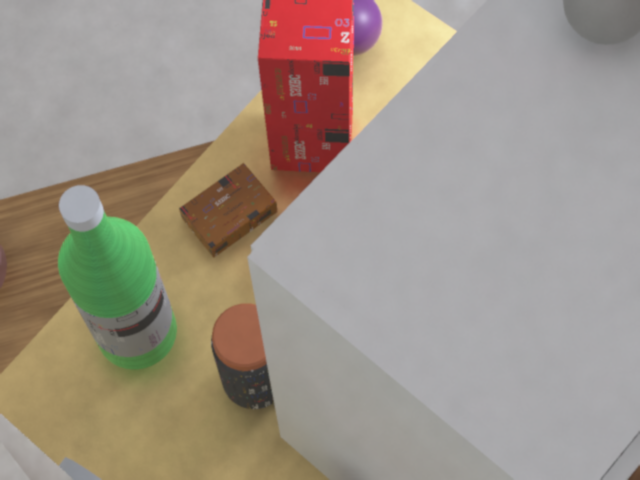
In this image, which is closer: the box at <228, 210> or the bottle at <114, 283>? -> the bottle
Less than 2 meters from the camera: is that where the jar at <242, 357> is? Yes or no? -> yes
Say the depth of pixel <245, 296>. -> ~1.33 meters
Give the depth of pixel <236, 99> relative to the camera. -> ~2.31 meters
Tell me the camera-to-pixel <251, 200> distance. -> ~1.33 meters
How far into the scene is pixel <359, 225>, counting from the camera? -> ~0.86 meters
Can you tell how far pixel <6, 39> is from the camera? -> ~2.36 meters
